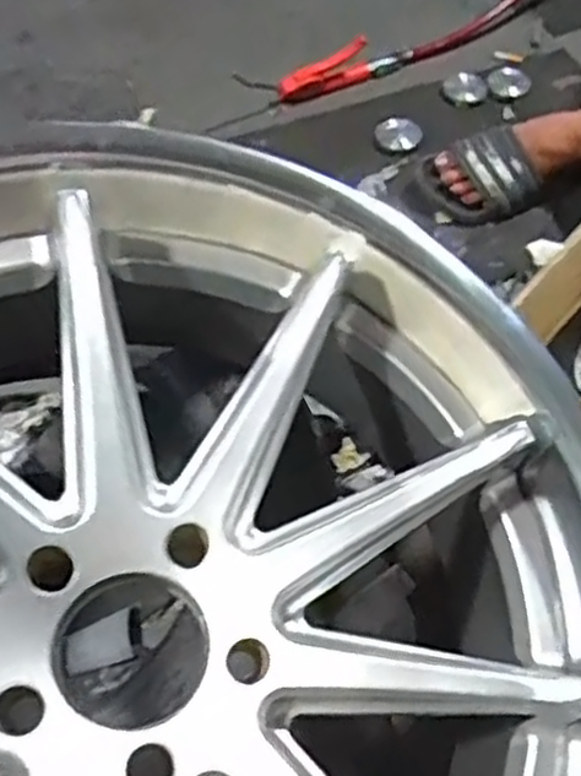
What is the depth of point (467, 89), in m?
1.122
